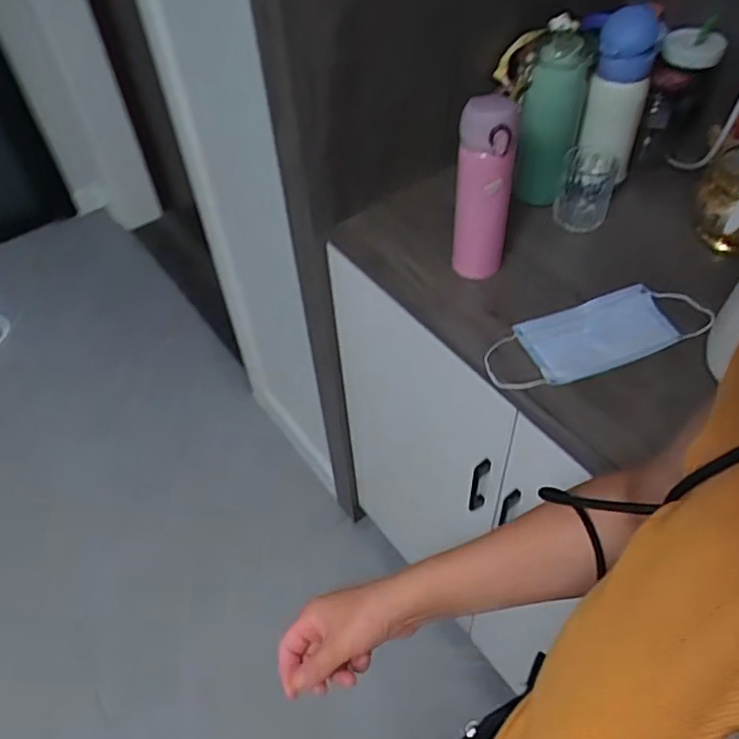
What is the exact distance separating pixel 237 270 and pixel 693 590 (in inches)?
51.66

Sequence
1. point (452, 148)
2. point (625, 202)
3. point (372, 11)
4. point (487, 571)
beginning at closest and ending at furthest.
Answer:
point (487, 571)
point (372, 11)
point (625, 202)
point (452, 148)

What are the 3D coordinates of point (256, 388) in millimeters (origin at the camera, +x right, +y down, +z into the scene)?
(-303, 51, 1755)

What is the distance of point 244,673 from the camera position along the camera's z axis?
1820mm

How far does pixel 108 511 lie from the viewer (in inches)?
70.78

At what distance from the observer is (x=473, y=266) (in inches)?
31.51

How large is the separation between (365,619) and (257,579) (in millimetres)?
1354

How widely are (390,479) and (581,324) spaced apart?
595mm

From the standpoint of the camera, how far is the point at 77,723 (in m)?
1.740

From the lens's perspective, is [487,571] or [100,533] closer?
[487,571]

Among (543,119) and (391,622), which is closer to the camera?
(391,622)

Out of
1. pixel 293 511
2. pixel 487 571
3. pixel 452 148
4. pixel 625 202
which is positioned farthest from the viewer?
pixel 293 511

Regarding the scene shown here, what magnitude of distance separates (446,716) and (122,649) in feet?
2.983

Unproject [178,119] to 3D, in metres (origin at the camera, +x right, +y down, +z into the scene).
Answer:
(-0.336, -0.439, 1.146)

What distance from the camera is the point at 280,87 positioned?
862 mm

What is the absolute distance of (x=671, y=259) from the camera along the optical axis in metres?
0.848

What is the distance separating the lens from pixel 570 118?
31.44 inches

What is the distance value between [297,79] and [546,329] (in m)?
0.462

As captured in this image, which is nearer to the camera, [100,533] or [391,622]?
[391,622]

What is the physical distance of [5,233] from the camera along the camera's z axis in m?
2.355

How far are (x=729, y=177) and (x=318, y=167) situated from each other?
0.591 meters

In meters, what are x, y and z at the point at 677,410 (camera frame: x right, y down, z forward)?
(0.321, 0.043, 0.681)

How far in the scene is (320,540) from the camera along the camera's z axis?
1678 millimetres
